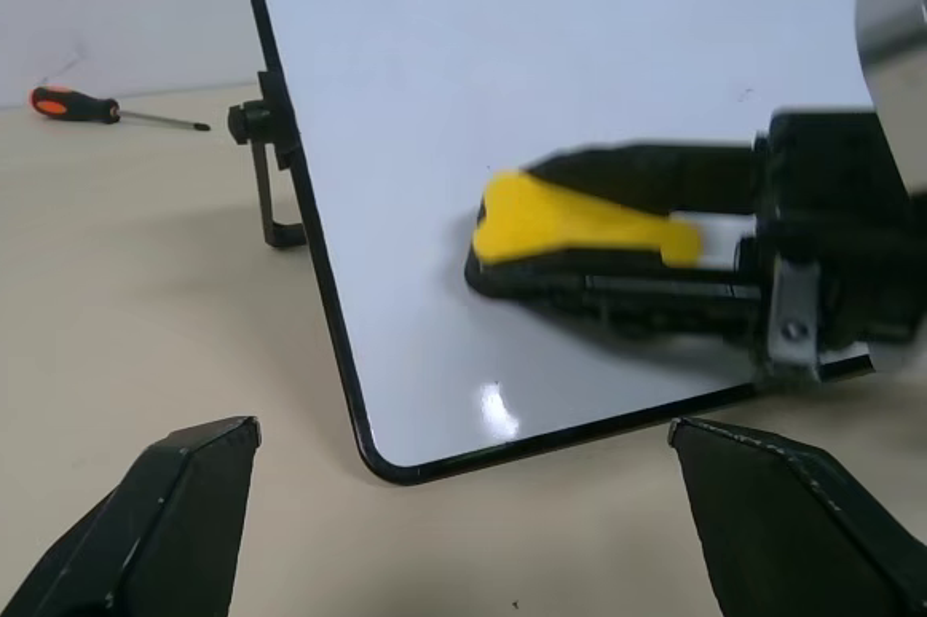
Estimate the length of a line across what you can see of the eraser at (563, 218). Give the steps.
True size ≈ 6.1 cm
Opposite edges: (481, 217), (685, 220)
Apparent size = sqrt((685 - 481)^2 + (220 - 217)^2) = 204 px
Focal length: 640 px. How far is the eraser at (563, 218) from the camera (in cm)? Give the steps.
Depth = focal length * true size / apparent size = 640 * 6.1 / 204 = 19.1 cm
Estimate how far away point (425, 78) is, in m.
0.213
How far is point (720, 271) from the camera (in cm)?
16.1
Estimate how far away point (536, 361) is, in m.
0.191
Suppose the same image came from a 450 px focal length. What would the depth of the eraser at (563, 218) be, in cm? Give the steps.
Depth = focal length * true size / apparent size = 450 * 6.1 / 204 = 13.5 cm
